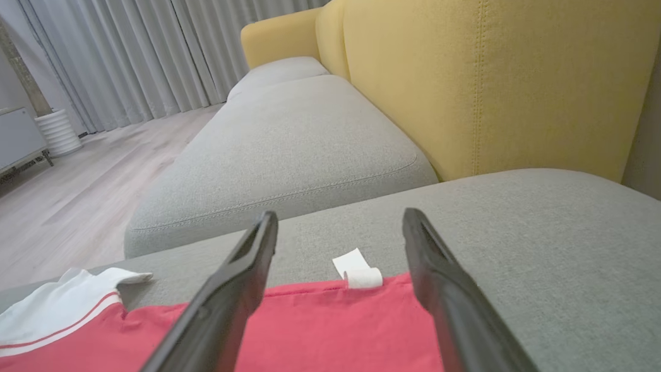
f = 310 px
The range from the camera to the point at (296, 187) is 50.4 cm.
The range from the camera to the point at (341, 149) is 56.2 cm.
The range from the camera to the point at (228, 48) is 313.9 cm.
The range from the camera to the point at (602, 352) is 16.1 cm.
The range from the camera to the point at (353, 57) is 122.1 cm.
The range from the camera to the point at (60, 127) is 258.6 cm.
